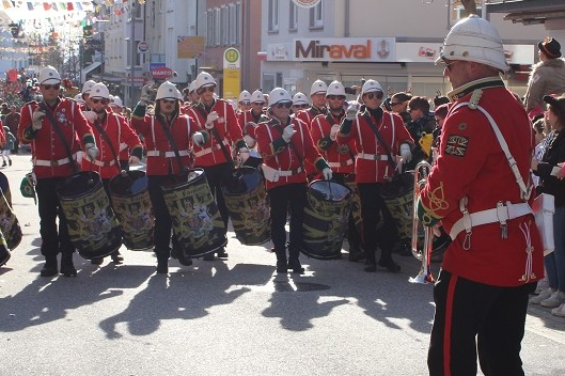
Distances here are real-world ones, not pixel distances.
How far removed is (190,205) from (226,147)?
1812 mm

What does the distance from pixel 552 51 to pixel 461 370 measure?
6213 mm

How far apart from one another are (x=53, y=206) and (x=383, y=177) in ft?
11.5

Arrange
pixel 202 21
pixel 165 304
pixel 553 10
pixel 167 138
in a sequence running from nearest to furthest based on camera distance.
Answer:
1. pixel 165 304
2. pixel 167 138
3. pixel 553 10
4. pixel 202 21

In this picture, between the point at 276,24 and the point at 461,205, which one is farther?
the point at 276,24

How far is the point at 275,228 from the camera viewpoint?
12320 mm

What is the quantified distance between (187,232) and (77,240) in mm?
1137

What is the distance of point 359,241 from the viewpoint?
43.2ft

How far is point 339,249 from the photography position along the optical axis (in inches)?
490

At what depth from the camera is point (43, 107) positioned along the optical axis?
467 inches

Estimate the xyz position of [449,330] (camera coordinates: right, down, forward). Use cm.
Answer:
(78, 67, 532)

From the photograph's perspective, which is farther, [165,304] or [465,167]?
[165,304]

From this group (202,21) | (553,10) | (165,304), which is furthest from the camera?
(202,21)

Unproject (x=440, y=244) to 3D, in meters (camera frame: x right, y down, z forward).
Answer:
(0.78, 0.28, 5.60)

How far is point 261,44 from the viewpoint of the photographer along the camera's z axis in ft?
132

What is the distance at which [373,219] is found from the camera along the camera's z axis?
40.6 ft

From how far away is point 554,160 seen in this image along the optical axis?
9.88 m

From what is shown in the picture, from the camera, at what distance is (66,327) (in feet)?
30.2

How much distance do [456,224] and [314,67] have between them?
29312 millimetres

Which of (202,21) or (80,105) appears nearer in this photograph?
(80,105)

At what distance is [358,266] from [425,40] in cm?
1748

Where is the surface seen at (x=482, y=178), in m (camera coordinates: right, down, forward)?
(0.93, -0.04, 5.30)

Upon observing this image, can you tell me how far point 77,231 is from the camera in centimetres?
1172
